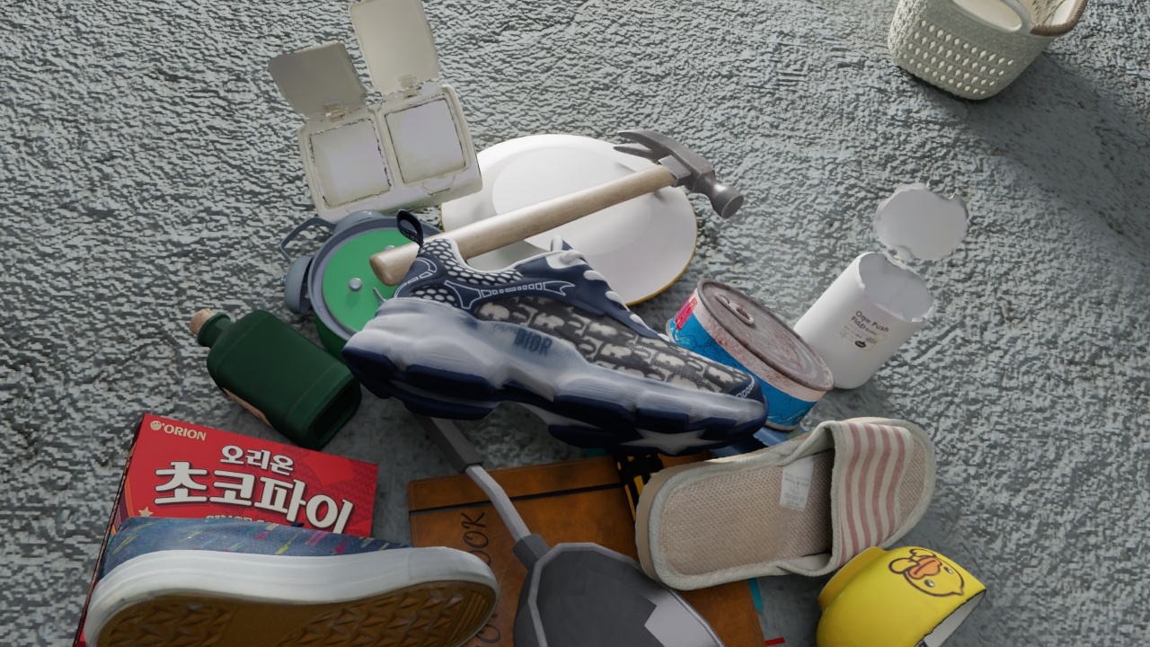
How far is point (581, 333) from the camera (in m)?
0.486
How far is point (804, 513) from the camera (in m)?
0.545
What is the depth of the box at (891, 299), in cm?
67.4
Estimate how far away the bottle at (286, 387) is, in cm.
60.5
